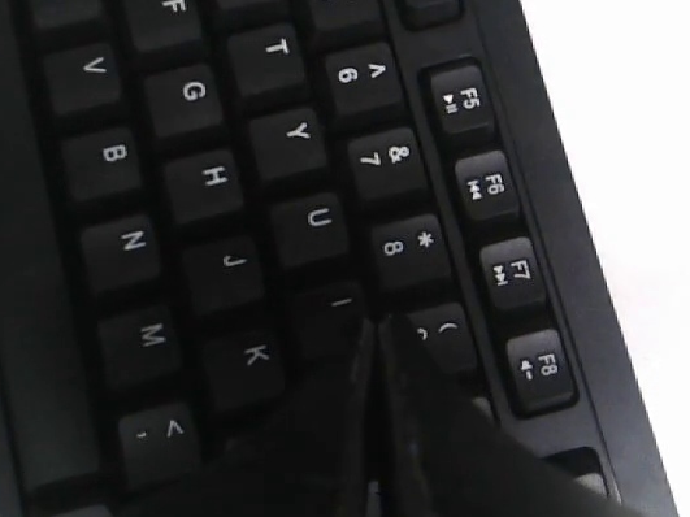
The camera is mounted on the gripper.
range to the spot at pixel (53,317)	131 mm
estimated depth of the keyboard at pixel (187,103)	133 mm
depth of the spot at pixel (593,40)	156 mm
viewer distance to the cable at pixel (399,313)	No cable in this image
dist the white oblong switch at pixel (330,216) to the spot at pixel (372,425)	Not found
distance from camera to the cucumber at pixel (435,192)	Not in this picture
